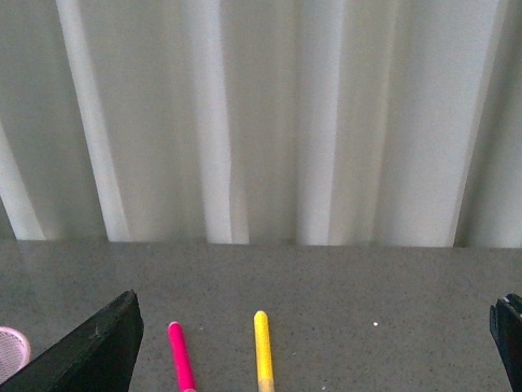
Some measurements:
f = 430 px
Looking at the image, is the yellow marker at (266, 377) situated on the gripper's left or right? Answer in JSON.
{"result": "left"}
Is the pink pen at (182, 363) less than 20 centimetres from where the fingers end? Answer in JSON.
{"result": false}
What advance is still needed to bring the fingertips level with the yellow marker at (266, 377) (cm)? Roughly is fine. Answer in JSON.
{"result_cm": 21}
